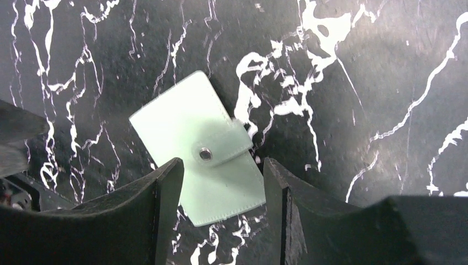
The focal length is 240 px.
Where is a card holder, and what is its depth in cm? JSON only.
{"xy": [187, 130], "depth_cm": 17.5}
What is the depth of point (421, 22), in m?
0.124
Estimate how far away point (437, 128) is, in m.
0.134
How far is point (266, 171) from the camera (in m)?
0.139
